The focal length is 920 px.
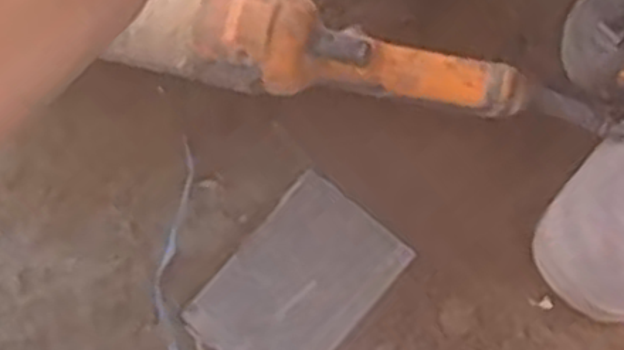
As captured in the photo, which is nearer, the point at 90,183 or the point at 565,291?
the point at 565,291

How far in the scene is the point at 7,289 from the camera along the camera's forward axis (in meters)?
0.564

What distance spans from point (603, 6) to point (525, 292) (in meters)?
0.183

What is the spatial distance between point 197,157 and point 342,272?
12.0 centimetres

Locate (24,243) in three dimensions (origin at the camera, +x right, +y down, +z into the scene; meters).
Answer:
(-0.177, 0.042, 0.571)

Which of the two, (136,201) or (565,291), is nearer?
(565,291)

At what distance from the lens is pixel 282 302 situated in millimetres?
550

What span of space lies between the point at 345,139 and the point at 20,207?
207 mm

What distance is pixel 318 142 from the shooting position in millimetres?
589

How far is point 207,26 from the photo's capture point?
54.0 centimetres

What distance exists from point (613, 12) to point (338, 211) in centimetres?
21.0

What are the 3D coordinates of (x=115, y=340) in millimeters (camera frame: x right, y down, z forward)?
(-120, 102, 564)

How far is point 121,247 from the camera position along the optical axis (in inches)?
22.63

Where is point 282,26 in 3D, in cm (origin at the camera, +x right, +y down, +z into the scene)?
(-1.7, -8.7, 54.2)

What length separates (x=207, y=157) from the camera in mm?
589

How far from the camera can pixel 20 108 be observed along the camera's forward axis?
0.363m

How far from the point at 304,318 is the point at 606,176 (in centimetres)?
19.2

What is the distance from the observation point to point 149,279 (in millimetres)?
575

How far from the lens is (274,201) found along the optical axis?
58.6 centimetres

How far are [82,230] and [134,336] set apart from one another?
73mm
